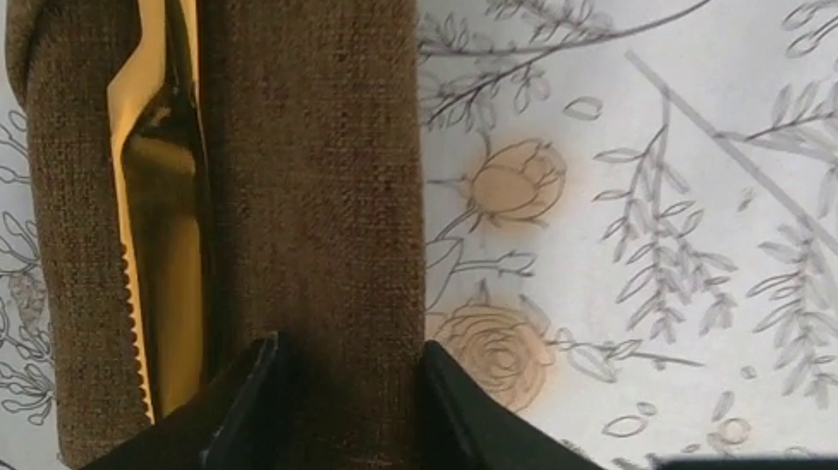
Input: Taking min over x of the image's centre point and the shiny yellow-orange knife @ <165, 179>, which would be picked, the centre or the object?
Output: the object
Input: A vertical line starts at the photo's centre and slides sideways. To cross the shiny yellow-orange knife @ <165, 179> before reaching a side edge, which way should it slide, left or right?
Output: left
